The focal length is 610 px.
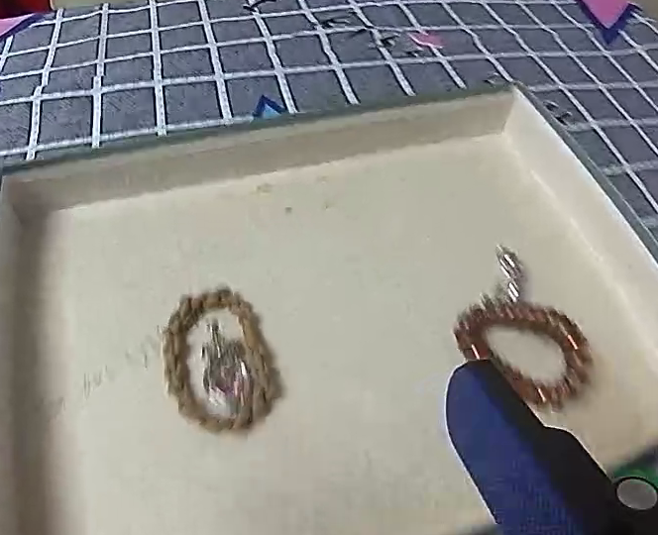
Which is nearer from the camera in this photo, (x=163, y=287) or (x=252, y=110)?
(x=163, y=287)

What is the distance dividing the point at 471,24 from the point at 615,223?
0.762 ft

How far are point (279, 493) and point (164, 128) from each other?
0.219 m

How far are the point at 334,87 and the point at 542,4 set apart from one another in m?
0.247

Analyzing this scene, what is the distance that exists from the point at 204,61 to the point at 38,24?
162 mm

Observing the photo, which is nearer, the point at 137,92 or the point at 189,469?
the point at 189,469

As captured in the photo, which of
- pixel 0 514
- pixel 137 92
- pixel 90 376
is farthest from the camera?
pixel 137 92

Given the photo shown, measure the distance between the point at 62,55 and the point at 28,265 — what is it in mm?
200

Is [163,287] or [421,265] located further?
[421,265]

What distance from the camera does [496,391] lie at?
0.340ft

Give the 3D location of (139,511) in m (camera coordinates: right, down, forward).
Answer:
(-0.063, 0.089, 0.198)

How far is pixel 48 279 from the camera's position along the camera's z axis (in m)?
0.256

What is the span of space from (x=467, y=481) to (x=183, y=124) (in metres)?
0.245

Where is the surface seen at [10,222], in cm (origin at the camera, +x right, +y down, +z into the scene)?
(-14.8, -1.9, 25.8)

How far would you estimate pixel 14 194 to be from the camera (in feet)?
0.868

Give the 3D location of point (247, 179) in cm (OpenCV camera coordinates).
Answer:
(-4.1, -4.5, 30.7)

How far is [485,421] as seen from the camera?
0.332 feet

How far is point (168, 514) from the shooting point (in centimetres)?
19.9

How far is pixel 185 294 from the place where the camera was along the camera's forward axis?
0.251 metres

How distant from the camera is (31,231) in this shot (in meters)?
0.271

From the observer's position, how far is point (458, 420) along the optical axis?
0.111 meters

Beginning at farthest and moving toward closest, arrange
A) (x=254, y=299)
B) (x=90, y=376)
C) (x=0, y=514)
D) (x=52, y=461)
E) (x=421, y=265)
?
(x=421, y=265)
(x=254, y=299)
(x=90, y=376)
(x=52, y=461)
(x=0, y=514)

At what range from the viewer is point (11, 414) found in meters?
0.206
